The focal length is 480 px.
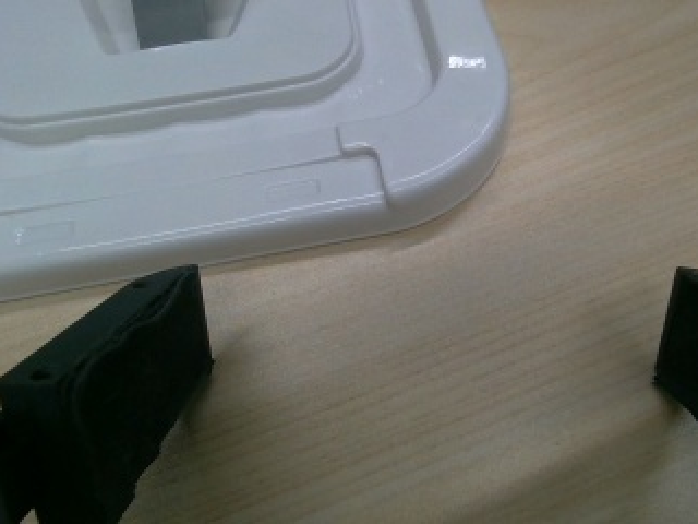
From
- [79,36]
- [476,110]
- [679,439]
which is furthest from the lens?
[79,36]

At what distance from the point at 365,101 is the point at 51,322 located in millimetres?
90

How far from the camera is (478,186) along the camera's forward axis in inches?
4.59

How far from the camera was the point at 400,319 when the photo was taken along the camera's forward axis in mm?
104

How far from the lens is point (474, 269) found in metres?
0.107

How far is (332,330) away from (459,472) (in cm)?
3.8

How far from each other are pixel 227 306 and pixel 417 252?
0.147 feet

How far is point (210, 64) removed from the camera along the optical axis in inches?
4.92

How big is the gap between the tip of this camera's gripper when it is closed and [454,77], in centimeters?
5.4

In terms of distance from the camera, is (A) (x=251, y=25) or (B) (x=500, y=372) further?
(A) (x=251, y=25)

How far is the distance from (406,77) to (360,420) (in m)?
0.086

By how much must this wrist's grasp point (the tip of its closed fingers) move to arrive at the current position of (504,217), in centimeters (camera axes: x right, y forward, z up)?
(1.8, 0.0, 1.8)

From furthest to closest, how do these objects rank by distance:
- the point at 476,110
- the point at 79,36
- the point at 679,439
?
the point at 79,36 → the point at 476,110 → the point at 679,439

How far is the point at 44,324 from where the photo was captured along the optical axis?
0.364 ft

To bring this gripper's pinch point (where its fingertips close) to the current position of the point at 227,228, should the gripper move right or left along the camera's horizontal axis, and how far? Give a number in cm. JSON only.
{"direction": "left", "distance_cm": 4.6}

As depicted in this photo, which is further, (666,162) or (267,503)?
(666,162)

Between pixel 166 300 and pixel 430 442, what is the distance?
5.6cm

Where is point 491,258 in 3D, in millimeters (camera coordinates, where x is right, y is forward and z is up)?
(33, 108, 1)

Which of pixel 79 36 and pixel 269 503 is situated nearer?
pixel 269 503

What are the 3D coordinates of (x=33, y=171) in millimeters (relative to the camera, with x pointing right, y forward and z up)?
(-76, 122, 22)

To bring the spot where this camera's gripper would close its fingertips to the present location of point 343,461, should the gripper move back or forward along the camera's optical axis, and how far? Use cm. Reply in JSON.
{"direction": "back", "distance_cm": 2.0}

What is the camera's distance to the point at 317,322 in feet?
0.346

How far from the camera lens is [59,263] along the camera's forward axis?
107 millimetres

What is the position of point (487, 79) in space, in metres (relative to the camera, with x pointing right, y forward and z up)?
(0.034, 0.114, 0.045)

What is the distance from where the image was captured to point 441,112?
111 mm

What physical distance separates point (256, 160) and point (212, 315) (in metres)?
0.037

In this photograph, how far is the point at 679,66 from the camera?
0.422ft
